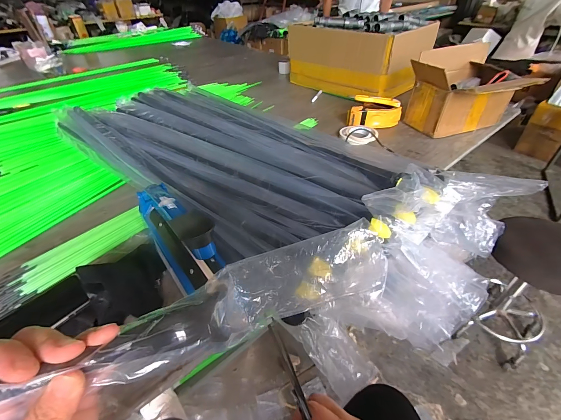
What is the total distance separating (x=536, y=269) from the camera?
0.821 m

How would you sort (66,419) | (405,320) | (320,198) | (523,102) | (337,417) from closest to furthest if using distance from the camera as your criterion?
(66,419) < (337,417) < (405,320) < (320,198) < (523,102)

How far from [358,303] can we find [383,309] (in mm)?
33

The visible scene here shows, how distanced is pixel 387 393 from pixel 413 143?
0.632 metres

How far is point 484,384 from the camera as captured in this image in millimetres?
952

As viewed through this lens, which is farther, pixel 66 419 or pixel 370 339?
pixel 370 339

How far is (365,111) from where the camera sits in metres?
0.840

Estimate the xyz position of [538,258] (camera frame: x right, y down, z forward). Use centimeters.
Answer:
(76.4, 14.4, 81.8)

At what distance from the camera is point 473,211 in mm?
514

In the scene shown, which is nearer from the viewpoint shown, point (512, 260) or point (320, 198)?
point (320, 198)

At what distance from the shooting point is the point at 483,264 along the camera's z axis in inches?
53.99

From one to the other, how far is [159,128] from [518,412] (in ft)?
4.587

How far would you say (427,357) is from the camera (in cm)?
106.8

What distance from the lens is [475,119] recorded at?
80.1 centimetres

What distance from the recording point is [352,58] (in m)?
0.986

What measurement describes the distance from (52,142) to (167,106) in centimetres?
36.9

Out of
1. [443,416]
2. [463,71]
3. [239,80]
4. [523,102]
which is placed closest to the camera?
[463,71]

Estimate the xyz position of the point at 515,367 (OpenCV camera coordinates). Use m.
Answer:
(0.819, 0.550, 0.966)

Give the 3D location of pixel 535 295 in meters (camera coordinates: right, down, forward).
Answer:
(1.113, 0.374, 1.209)

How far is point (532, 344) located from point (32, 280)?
5.001 feet

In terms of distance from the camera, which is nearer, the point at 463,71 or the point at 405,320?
the point at 405,320

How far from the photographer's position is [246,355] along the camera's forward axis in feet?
3.611

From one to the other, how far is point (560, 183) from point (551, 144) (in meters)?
0.280
